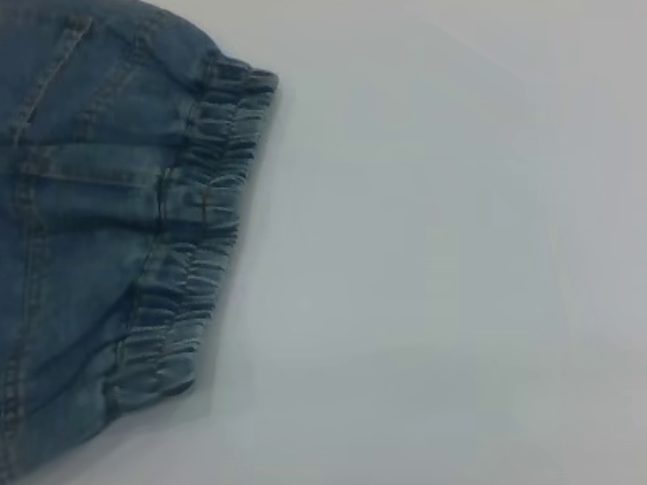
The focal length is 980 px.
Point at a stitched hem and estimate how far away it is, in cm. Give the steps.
Location: (198, 198)
Opposite edges: (157, 232), (230, 252)
Apparent span = √((230 − 157)² + (252 − 232)²) = 76 px
True span ≈ 4.0 cm
Distance = focal length × true span / apparent span = 980 × 4.0 / 76 = 51.6 cm
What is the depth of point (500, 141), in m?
0.53
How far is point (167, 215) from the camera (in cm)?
50.6
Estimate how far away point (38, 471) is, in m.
0.45
